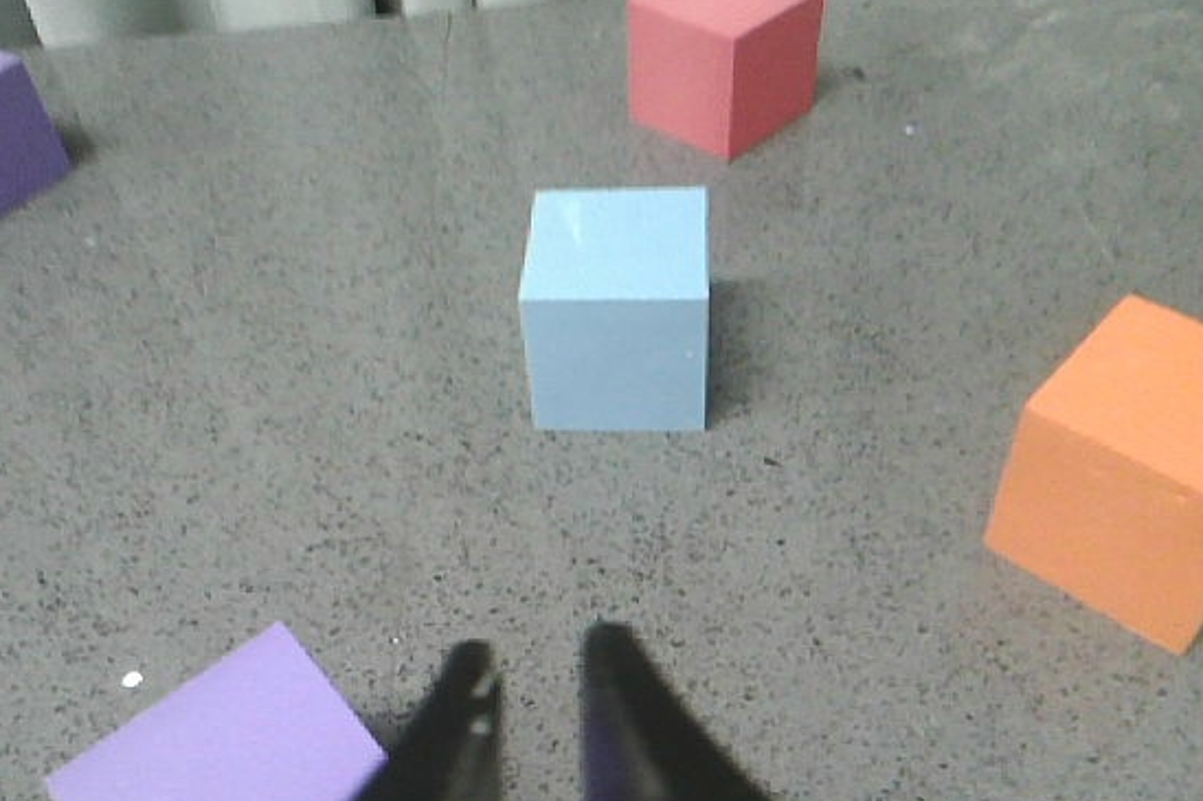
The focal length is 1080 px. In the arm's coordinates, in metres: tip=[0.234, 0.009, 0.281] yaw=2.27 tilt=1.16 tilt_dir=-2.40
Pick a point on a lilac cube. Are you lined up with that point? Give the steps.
Lilac cube: pixel (214, 786)
Going straight down, the gripper lands: below the picture
Error right in the picture ~ -0.085 m
Error up in the picture ~ 0.052 m
Picture right, in the arm's axes = (cos(yaw), sin(yaw)) = (cos(2.27), sin(2.27)) = (-0.644, 0.765)
Picture up, in the arm's axes = (-sin(yaw), cos(yaw)) = (-0.765, -0.644)
Move = error right * picture right + error up * picture up = -0.085 * (-0.644, 0.765) + 0.052 * (-0.765, -0.644) = (0.015, -0.099) m
New position = tip + move = (0.234, 0.009) + (0.015, -0.099) = (0.249, -0.090) m
Length of the move = sqrt(0.015**2 + (-0.099)**2) = 0.100 m
Lined up (within 0.02 m)? 0.100 >= 0.02, so no
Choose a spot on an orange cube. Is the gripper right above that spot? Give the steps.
Orange cube: pixel (1125, 468)
Going straight down, the gripper lands: below the picture
Error right in the picture ~ 0.134 m
Error up in the picture ~ 0.129 m
Picture right, in the arm's axes = (cos(yaw), sin(yaw)) = (cos(2.27), sin(2.27)) = (-0.644, 0.765)
Picture up, in the arm's axes = (-sin(yaw), cos(yaw)) = (-0.765, -0.644)
Move = error right * picture right + error up * picture up = 0.134 * (-0.644, 0.765) + 0.129 * (-0.765, -0.644) = (-0.185, 0.019) m
New position = tip + move = (0.234, 0.009) + (-0.185, 0.019) = (0.049, 0.028) m
Length of the move = sqrt((-0.185)**2 + 0.019**2) = 0.186 m
Lined up (within 0.02 m)? 0.186 >= 0.02, so no
